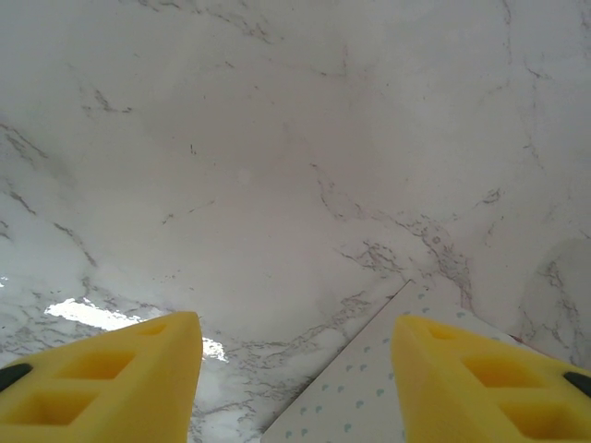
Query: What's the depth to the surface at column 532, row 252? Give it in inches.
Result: Roughly 9.1 inches
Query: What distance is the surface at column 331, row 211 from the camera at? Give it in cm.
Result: Roughly 16.5 centimetres
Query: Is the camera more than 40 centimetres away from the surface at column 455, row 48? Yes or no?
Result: No
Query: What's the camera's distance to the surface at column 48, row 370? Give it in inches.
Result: Roughly 2.5 inches
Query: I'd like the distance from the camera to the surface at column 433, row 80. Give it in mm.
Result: Roughly 171 millimetres
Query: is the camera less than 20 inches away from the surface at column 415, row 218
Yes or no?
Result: Yes
